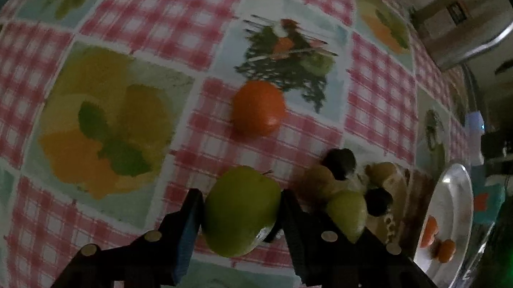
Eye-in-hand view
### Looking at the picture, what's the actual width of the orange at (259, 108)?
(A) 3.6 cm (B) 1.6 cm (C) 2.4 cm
(A)

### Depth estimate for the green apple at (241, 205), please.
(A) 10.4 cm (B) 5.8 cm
(A)

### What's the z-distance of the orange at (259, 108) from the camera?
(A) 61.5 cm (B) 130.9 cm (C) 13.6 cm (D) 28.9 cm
(C)

